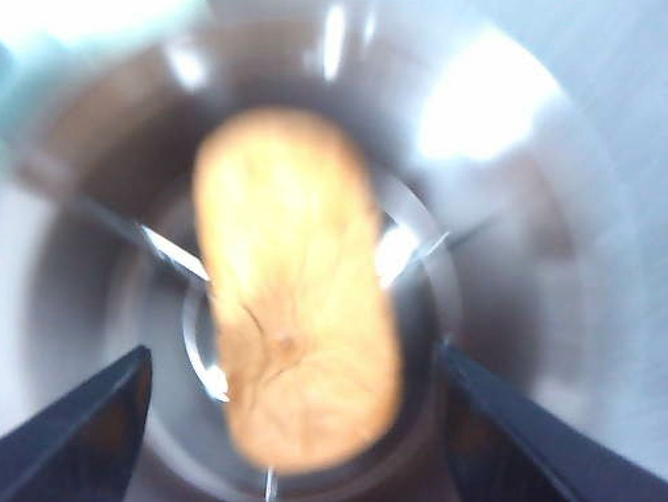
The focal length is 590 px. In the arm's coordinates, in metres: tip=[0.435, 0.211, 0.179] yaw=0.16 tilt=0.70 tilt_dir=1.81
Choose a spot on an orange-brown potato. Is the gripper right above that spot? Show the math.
Orange-brown potato: at (300, 288)
Going straight down, the gripper lands at: (297, 369)
Offset right in the image ≈ 0.001 m
Offset up in the image ≈ 0.018 m
Image right, in the arm's axes = (cos(yaw), sin(yaw)) = (cos(0.16), sin(0.16)) = (0.987, 0.159)
Image up, in the arm's axes = (-sin(yaw), cos(yaw)) = (-0.159, 0.987)
Move = offset right × image right + offset up × image up = 0.001 × (0.987, 0.159) + 0.018 × (-0.159, 0.987) = (-0.002, 0.018) m
New position = tip + move = (0.435, 0.211) + (-0.002, 0.018) = (0.433, 0.229) m
Distance to move = √((-0.002)² + 0.018²) = 0.018 m
Lined up (within 0.02 m)? 0.018 < 0.02, so yes
